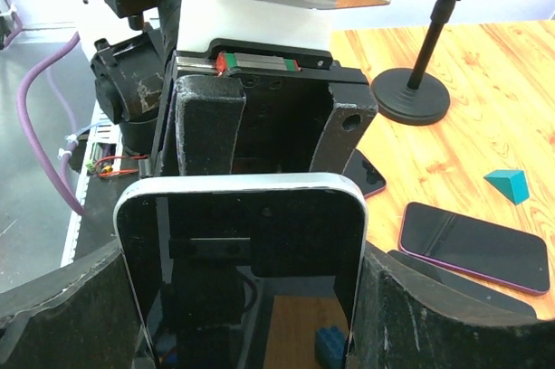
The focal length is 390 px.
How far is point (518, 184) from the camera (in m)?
0.448
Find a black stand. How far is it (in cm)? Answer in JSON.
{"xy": [411, 95], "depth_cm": 53.9}
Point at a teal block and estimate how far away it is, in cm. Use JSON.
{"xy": [507, 180], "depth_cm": 44.8}
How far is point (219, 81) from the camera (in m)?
0.127
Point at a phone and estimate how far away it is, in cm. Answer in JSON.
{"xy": [478, 248], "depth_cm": 40.4}
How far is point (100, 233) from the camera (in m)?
0.413
